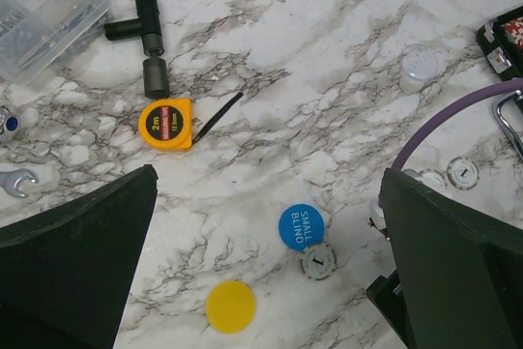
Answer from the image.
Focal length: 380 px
Question: I want to know how far the wrench seen at [12, 179] is from the camera.
Answer: 0.392 m

Question: How wide does the yellow disc seen at [230, 304] measure?
Answer: 0.050 m

